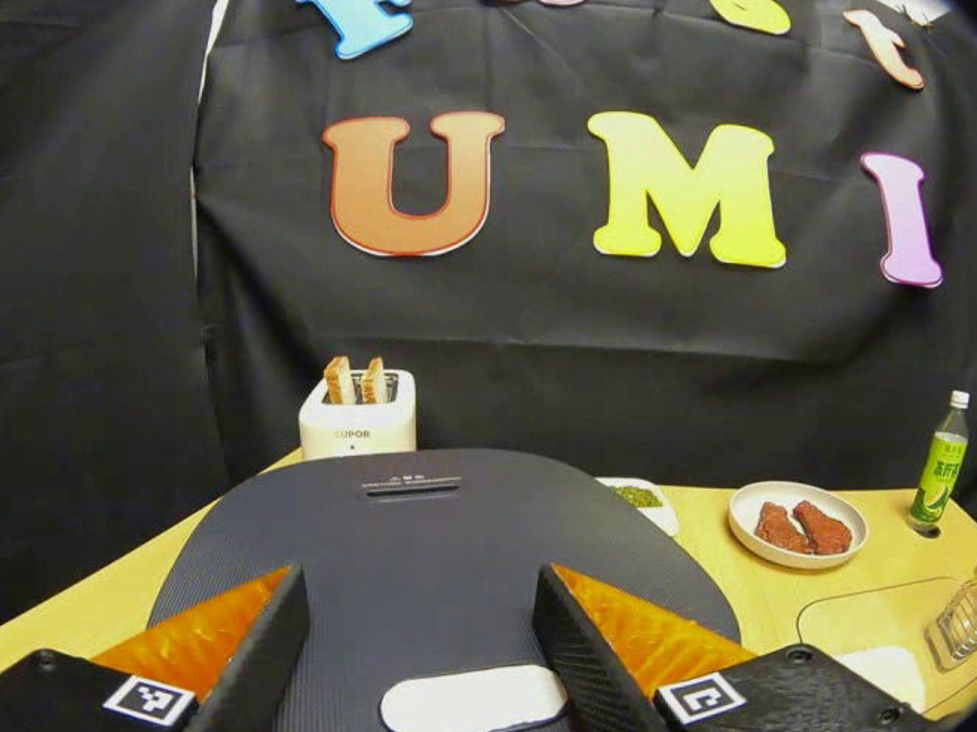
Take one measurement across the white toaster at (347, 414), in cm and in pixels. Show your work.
Actual size ~ 11.7 cm
Endpoints: (299, 419), (415, 409)
Size in the image = sqrt((415 - 299)**2 + (419 - 409)**2) = 116 px
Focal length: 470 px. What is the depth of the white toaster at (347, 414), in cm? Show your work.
Distance = focal length * actual size / size in the image = 470 * 11.7 / 116 = 47.4 cm
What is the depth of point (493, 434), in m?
0.740
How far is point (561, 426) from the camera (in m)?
0.718
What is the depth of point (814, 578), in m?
0.323
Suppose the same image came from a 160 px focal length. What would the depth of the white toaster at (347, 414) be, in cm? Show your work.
Distance = focal length * actual size / size in the image = 160 * 11.7 / 116 = 16.1 cm
